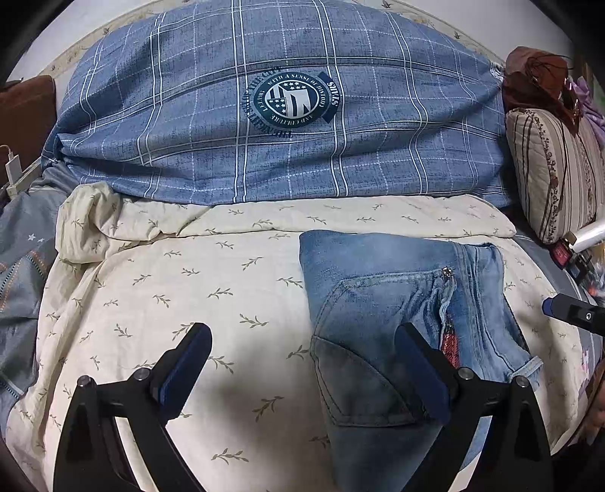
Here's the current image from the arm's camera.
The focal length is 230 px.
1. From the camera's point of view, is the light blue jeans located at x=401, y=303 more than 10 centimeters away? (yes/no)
yes
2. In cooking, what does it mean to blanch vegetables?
Blanching means boiling vegetables briefly and then cooling them quickly in ice water.
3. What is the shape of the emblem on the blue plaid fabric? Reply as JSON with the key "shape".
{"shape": "round"}
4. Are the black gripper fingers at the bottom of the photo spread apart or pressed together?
The gripper fingers are spread apart.
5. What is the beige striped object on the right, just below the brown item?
It is a cushion.
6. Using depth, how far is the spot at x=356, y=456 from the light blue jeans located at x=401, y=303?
10.8 centimeters
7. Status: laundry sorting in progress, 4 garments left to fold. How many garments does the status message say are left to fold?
There are 4 garments left to fold.
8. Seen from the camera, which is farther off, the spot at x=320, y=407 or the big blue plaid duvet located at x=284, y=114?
the big blue plaid duvet located at x=284, y=114
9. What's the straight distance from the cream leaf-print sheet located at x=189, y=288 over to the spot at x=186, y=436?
15.1 centimeters
